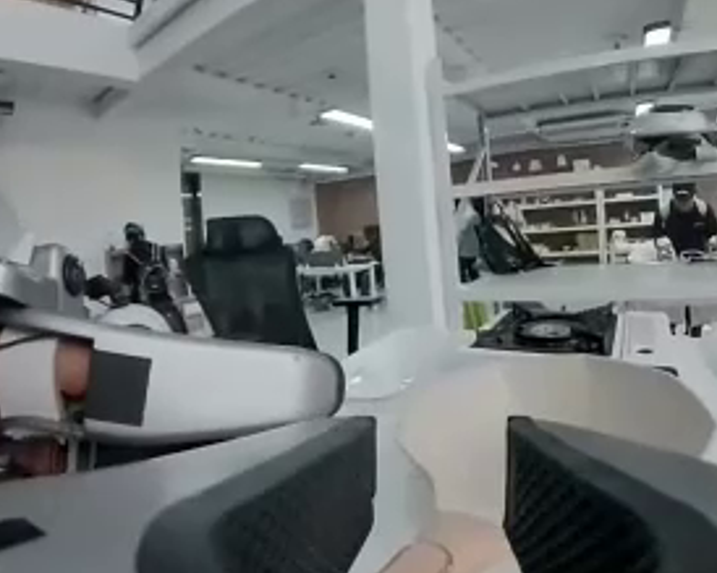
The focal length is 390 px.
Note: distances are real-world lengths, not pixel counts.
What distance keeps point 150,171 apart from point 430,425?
4.658m

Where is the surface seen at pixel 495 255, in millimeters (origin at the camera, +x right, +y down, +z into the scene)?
(646, -140, 1791)

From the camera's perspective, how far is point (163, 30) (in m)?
2.408

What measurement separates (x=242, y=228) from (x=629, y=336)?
149.2cm

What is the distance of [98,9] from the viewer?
2470mm

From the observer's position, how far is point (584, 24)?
2359 millimetres

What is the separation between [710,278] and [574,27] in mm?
2518

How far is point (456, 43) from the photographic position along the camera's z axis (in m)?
2.802

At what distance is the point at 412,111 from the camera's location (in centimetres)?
140.3

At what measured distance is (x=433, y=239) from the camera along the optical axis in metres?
1.506

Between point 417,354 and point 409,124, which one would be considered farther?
point 409,124

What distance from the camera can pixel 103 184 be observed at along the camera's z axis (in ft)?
12.377

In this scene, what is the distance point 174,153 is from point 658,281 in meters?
4.763

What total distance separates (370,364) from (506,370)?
0.370m

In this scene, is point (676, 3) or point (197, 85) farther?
point (197, 85)

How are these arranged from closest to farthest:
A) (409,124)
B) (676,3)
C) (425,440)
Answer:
1. (425,440)
2. (409,124)
3. (676,3)

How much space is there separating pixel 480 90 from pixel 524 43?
7.056ft

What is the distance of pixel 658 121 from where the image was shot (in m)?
1.014

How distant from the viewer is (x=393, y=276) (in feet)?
5.218

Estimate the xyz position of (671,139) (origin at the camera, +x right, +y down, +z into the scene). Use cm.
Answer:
(100.2, -45.6, 97.2)

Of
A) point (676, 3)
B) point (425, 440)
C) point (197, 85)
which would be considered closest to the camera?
point (425, 440)

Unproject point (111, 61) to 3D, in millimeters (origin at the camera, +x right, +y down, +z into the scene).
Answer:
(-1933, -1595, 2540)

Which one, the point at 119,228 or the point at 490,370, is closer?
the point at 490,370
